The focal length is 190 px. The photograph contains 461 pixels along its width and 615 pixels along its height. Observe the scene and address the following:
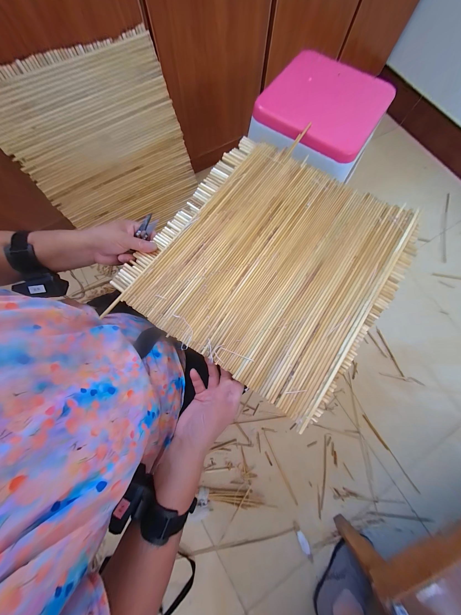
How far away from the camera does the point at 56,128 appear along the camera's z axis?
48.6 centimetres

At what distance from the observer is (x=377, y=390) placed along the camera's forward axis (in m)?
0.72

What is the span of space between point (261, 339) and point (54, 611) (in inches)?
12.07

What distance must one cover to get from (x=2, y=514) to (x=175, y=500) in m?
0.18

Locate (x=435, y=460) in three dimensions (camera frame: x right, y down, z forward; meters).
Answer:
(0.724, 0.538, 0.686)

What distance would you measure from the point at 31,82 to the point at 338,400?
1.19 metres

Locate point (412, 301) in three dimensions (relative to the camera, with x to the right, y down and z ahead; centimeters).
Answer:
(74.2, -2.3, 79.4)

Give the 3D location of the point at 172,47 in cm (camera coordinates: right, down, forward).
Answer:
(-15.5, -69.6, 52.2)

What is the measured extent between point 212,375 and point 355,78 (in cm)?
76.4

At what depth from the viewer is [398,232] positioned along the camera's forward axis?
363mm

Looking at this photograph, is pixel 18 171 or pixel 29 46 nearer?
pixel 29 46

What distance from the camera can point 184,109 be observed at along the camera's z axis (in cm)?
67.2

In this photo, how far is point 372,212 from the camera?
0.38 metres

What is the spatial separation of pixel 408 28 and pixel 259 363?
2.72 metres

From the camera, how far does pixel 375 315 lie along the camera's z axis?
1.076ft

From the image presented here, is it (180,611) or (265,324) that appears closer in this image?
(265,324)

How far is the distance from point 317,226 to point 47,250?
1.523ft

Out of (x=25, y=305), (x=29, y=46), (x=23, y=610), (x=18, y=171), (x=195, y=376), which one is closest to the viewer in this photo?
(x=23, y=610)

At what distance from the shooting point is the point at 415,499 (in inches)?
24.95

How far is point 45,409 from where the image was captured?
17.6 cm

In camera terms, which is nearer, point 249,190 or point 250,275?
point 250,275

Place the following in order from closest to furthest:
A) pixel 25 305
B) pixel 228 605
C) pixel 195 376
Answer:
pixel 25 305
pixel 195 376
pixel 228 605

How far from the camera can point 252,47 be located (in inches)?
29.14
